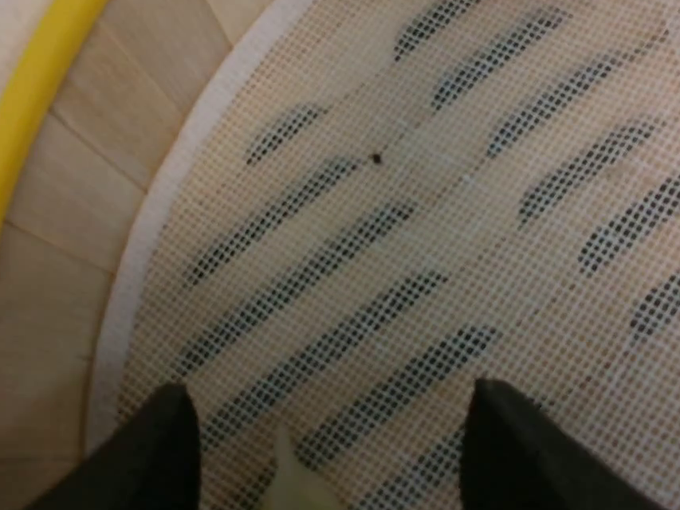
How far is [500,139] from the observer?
0.459ft

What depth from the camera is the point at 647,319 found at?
12.6cm

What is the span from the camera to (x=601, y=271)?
0.130 m

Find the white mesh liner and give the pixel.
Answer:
[438, 205]

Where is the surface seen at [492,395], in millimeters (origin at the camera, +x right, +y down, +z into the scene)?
(23, 21, 110)

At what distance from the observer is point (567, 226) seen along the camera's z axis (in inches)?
5.24

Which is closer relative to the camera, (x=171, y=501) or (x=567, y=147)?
(x=171, y=501)

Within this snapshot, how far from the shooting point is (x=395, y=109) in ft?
0.474

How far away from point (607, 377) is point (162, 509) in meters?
0.076

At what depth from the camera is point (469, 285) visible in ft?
0.435

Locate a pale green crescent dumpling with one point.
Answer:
[298, 502]

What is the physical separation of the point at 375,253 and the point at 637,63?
62 mm

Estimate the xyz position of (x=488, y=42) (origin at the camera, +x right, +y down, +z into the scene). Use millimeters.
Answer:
(30, -42, 146)

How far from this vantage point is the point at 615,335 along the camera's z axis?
0.126m

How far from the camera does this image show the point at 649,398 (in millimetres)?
122

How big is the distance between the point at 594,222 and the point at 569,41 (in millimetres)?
37

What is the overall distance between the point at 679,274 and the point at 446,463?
5.2 centimetres

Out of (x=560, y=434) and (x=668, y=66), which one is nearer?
(x=560, y=434)
